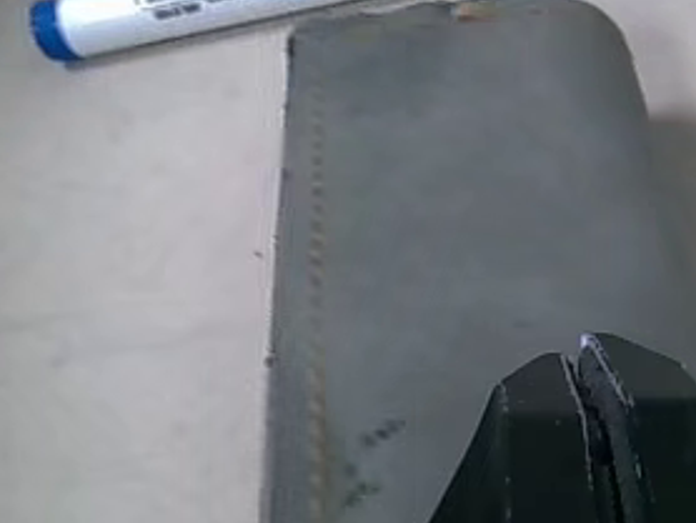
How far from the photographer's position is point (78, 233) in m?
0.208

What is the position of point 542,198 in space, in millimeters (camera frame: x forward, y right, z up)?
(138, 28, 9)

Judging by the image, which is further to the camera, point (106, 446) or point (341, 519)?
point (106, 446)

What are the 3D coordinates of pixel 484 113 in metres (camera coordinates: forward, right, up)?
(0.149, 0.021, 0.022)

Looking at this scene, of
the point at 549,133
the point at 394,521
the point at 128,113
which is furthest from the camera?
the point at 128,113

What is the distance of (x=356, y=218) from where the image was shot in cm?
14.4

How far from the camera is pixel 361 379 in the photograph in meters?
0.127

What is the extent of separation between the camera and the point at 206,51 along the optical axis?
236 millimetres

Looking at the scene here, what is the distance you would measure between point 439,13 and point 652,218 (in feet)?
0.176

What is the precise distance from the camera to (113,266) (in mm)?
199

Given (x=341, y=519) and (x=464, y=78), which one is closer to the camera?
(x=341, y=519)

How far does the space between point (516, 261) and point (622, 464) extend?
2.51 inches

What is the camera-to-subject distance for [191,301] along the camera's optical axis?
7.33 inches

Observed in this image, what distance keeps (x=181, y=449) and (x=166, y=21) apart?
0.371 feet

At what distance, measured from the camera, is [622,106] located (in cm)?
14.6

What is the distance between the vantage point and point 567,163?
14.1 centimetres

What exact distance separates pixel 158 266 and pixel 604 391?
12.7 centimetres

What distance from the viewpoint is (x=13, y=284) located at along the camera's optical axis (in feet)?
0.671

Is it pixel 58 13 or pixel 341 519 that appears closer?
pixel 341 519

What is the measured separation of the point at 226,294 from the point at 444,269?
62 mm

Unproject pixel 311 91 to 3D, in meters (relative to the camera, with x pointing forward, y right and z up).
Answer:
(0.162, -0.005, 0.027)

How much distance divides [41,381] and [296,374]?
2.84 inches

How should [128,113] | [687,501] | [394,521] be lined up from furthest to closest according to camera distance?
1. [128,113]
2. [394,521]
3. [687,501]
